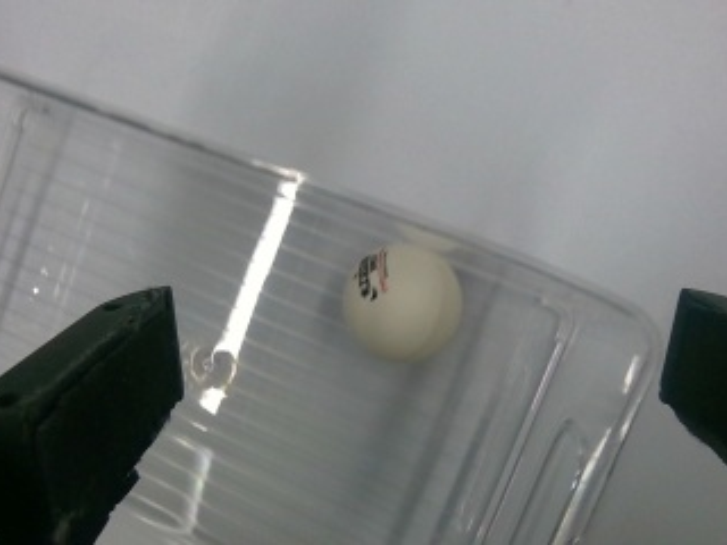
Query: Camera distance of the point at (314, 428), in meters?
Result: 0.210
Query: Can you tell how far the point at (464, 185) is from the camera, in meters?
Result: 0.196
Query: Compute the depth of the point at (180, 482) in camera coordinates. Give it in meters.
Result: 0.222
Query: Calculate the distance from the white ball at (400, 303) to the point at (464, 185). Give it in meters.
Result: 0.068
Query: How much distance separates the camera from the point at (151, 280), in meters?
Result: 0.221
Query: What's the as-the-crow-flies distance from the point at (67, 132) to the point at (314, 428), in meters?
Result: 0.174
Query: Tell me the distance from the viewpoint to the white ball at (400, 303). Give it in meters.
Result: 0.154
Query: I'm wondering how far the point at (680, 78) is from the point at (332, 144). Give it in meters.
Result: 0.135
